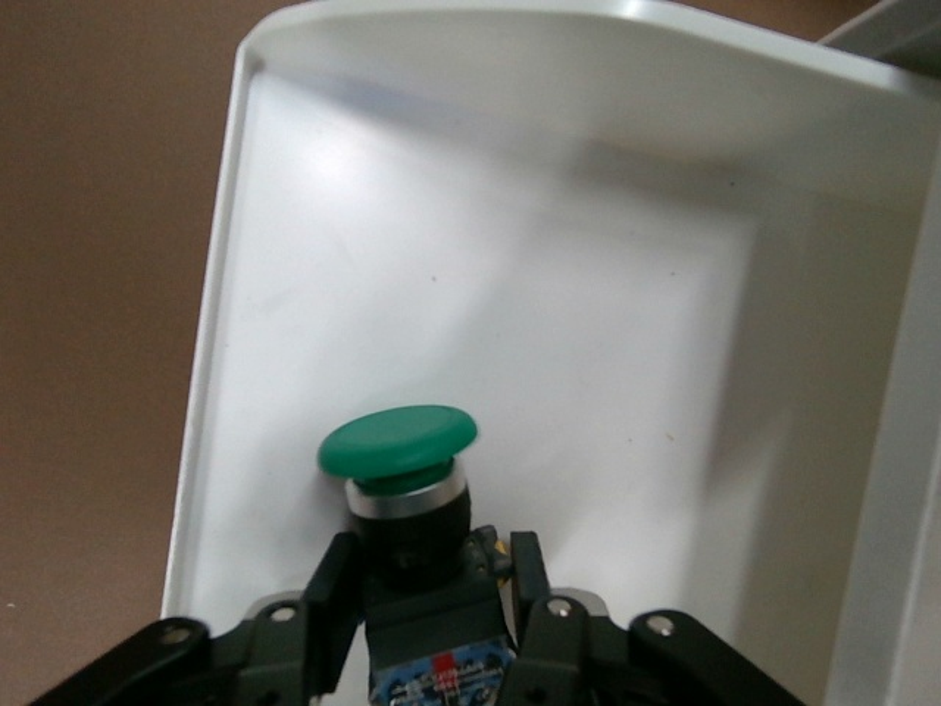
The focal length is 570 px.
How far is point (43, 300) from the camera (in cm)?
21.2
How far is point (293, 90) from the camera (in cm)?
14.5
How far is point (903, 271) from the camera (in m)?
0.176
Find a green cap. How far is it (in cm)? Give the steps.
Pixel: (400, 449)
Opposite edges: (324, 469), (477, 431)
Span in the image = sqrt((477 - 324)^2 + (469 - 431)^2) = 158 px
Real span: about 3.5 cm
Distance = focal length * real span / span in the image = 570 * 3.5 / 158 = 12.6 cm
